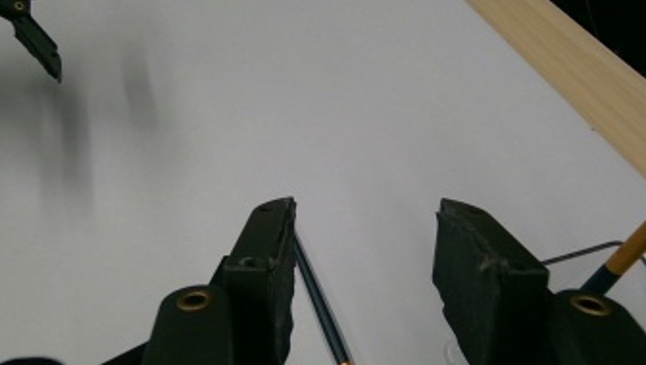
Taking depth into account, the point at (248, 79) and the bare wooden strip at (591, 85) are 31 cm apart.
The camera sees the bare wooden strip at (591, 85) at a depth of 38 cm.
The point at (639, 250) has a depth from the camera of 15 cm.
